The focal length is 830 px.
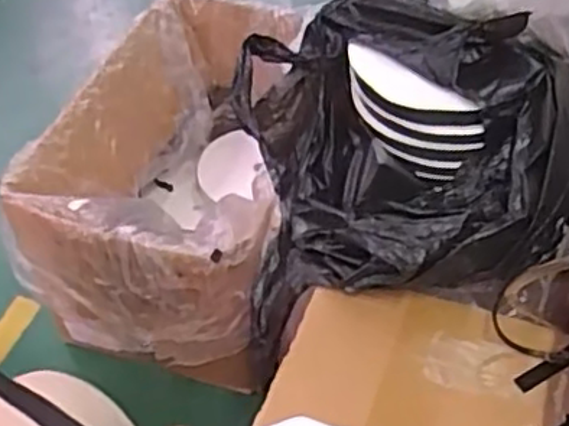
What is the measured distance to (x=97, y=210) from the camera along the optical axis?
1.092m

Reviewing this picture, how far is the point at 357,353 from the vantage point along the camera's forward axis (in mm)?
732

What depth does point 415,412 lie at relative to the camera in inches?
26.92

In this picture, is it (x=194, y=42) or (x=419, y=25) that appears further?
(x=194, y=42)

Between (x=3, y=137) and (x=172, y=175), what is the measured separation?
0.569 meters

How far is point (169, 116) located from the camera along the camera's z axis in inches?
51.69

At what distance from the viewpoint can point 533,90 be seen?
2.459 feet

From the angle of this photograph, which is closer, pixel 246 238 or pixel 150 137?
pixel 246 238

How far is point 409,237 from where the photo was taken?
2.327 ft

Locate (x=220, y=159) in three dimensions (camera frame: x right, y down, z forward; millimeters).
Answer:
(-104, -87, 1379)

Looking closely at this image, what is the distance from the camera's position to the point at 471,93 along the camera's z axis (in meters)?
0.752

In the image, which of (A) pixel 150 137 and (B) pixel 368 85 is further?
(A) pixel 150 137

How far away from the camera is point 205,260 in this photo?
98.7 centimetres

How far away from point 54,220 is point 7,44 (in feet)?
3.460

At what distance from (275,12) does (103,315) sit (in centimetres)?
53.1

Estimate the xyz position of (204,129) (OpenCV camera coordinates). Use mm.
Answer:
(-132, -139, 1403)

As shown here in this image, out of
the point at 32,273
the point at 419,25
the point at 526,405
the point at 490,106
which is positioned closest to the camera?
the point at 526,405

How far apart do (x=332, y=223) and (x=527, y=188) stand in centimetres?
18.9

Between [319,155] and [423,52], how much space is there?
148mm

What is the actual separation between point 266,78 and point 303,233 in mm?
247

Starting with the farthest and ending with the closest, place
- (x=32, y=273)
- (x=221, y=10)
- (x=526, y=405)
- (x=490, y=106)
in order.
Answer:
(x=221, y=10) → (x=32, y=273) → (x=490, y=106) → (x=526, y=405)

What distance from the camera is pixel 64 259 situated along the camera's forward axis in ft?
3.523

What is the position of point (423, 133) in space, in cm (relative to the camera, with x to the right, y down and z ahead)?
(13.4, -7.7, 78.9)
